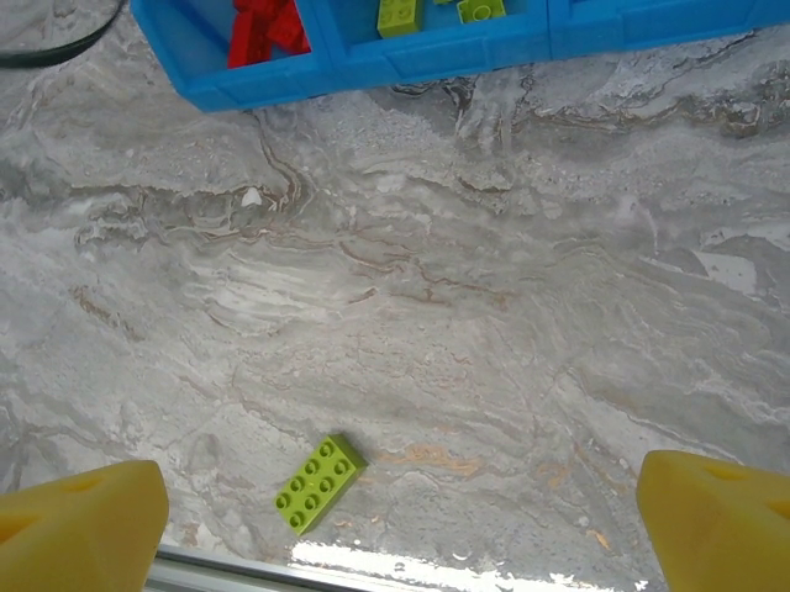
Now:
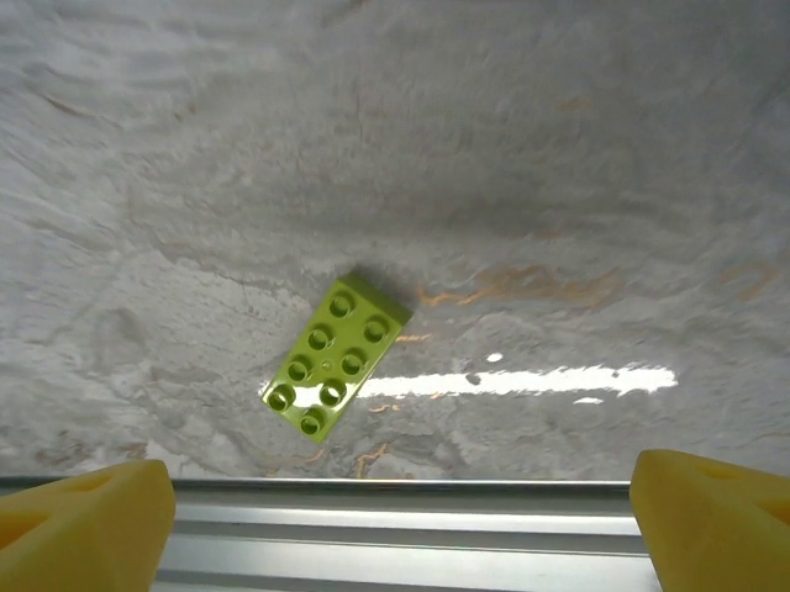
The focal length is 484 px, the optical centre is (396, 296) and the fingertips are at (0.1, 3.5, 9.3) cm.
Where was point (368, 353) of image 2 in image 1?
[335, 481]
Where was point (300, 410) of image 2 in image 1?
[292, 510]
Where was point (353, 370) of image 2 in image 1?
[325, 490]
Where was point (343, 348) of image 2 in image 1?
[322, 475]
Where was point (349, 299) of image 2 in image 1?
[331, 447]
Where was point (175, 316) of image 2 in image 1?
[240, 444]
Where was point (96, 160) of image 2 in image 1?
[224, 350]
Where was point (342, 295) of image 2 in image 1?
[327, 444]
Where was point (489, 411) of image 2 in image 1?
[403, 536]
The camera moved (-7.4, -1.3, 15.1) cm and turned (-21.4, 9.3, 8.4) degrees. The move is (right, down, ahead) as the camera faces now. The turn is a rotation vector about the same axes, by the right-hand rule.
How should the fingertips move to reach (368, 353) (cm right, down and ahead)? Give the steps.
Same point in image 1: (335, 481)
Lens distortion: small
Without the rotation = (335, 481) rotated by (21.4, -9.3, -8.4) degrees = (274, 307)
Disparity in x = 274 - 368 = -94 px
Pixels from centre = 274 - 396 = -122 px
Depth = (focal length × move right - pixels from centre × move ahead) / disparity = (484 × (-7.4) - (-122) × 15.1) / (-94) = (-3581.6 - (-1842.2)) / (-94) = -1739.4 / (-94) = 18.5 cm
Right of the camera = (x - centre x) × depth / focal length = (368 - 396) × 18.5 / 484 = -1.1 cm
Down from the camera = (y - centre y) × depth / focal length = (353 - 296) × 18.5 / 484 = 2.2 cm
From the fingertips = (right, down, depth) - fingertips = (-1.1, 2.2, 18.5) - (0.1, 3.5, 9.3) = (-1.2, -1.3, 9.2) cm
Would the fingertips close on that exact spot? no
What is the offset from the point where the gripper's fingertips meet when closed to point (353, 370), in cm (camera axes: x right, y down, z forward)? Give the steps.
Same point in image 1: (325, 490)
Lens distortion: small
Without the rotation = (325, 490) rotated by (21.4, -9.3, -8.4) degrees = (266, 316)
Disparity in x = 266 - 353 = -87 px
Pixels from centre = 266 - 396 = -130 px
Depth = (focal length × move right - pixels from centre × move ahead) / disparity = (484 × (-7.4) - (-130) × 15.1) / (-87) = (-3581.6 - (-1963)) / (-87) = -1618.6 / (-87) = 18.6 cm
Right of the camera = (x - centre x) × depth / focal length = (353 - 396) × 18.6 / 484 = -1.7 cm
Down from the camera = (y - centre y) × depth / focal length = (370 - 296) × 18.6 / 484 = 2.8 cm
From the fingertips = (right, down, depth) - fingertips = (-1.7, 2.8, 18.6) - (0.1, 3.5, 9.3) = (-1.8, -0.7, 9.3) cm
Would the fingertips close on that exact spot? no
